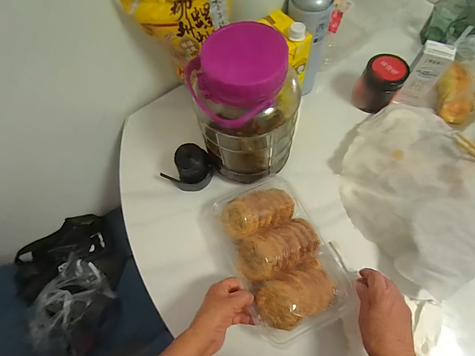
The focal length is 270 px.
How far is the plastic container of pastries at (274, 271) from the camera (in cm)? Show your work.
Opposite edges: (251, 185), (318, 328)
Real size ≈ 26.4 cm
Apparent size = √((318 − 251)² + (328 − 185)²) = 158 px
Distance from the camera = focal length × real size / apparent size = 270 × 26.4 / 158 = 45.1 cm
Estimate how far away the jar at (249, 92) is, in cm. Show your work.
Opposite edges: (242, 21), (242, 183)
Real size ≈ 26.9 cm
Apparent size = 183 − 21 = 162 px
Distance from the camera = focal length × real size / apparent size = 270 × 26.9 / 162 = 44.8 cm
